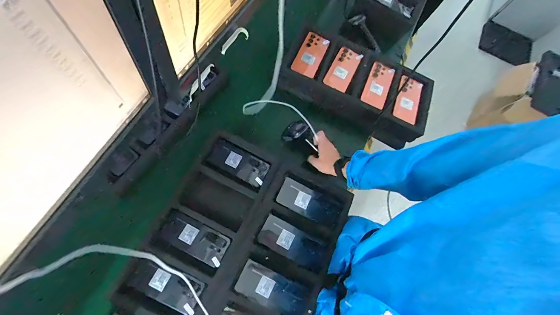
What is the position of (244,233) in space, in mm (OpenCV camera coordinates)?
(-94, 198, 655)

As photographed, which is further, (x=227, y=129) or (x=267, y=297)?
(x=227, y=129)

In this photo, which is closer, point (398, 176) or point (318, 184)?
point (398, 176)

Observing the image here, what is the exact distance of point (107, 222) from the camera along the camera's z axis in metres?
0.586

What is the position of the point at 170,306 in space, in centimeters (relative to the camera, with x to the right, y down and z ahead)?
(-25.9, 35.1, 58.8)

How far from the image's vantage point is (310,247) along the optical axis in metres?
0.644

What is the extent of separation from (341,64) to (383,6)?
36.2 centimetres

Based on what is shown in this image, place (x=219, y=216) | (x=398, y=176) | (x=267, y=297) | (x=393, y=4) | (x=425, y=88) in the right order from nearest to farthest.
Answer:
1. (x=398, y=176)
2. (x=267, y=297)
3. (x=219, y=216)
4. (x=425, y=88)
5. (x=393, y=4)

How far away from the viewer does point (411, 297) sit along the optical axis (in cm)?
30.2

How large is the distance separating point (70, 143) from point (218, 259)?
1.636ft

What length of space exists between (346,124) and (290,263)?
469mm

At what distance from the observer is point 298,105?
844 mm

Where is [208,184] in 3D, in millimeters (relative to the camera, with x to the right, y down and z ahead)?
(-198, 76, 691)

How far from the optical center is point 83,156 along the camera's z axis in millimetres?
227

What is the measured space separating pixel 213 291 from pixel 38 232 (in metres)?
0.462

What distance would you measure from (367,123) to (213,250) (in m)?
0.592

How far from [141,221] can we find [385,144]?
0.740 m

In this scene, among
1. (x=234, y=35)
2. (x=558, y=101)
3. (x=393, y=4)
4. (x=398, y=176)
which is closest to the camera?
(x=234, y=35)

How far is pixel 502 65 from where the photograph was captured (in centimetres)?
165.1

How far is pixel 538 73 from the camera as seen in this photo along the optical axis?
1112mm

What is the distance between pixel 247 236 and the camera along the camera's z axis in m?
0.648

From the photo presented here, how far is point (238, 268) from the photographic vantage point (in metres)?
0.618

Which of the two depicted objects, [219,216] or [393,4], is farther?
[393,4]
